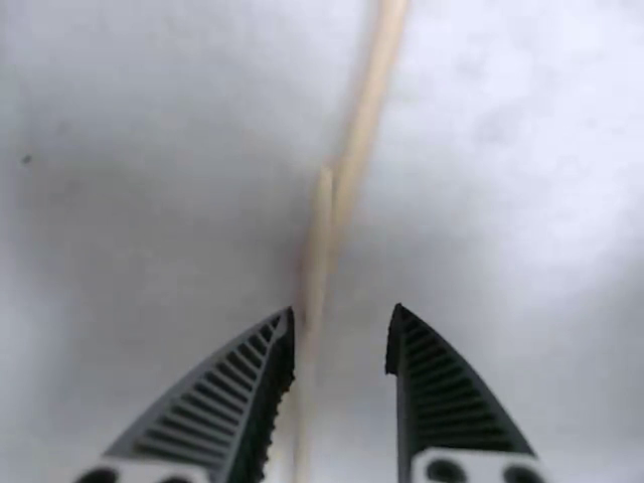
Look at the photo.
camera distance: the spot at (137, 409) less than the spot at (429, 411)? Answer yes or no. no
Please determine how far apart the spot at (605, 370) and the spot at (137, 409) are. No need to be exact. ~17 centimetres
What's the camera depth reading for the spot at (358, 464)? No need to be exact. ~19 centimetres
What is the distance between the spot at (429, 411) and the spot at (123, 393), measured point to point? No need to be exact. ~11 centimetres
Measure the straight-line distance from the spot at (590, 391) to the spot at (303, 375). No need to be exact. ~11 centimetres
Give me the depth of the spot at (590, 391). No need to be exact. ~17 centimetres
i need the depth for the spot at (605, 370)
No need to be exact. ~17 centimetres
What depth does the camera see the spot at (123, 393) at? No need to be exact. ~16 centimetres
